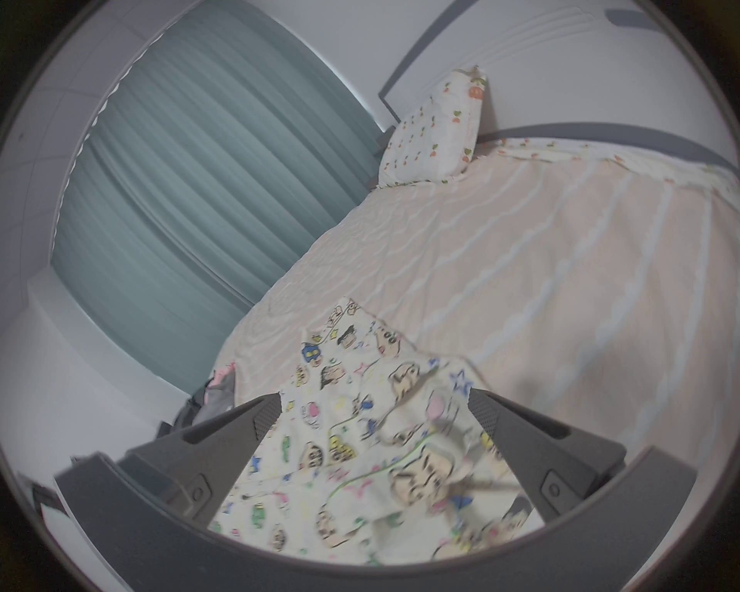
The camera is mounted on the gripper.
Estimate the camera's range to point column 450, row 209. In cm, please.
approx. 39.6 centimeters
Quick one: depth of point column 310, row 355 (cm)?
approx. 36.3 centimeters
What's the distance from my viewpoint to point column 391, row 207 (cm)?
approx. 66.0 centimeters
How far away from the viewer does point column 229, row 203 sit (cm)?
approx. 118.5 centimeters
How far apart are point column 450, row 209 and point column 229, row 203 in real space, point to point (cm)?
approx. 151.2 centimeters
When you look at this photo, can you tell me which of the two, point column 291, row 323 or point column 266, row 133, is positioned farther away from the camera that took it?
point column 266, row 133
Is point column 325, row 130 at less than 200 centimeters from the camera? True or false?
true
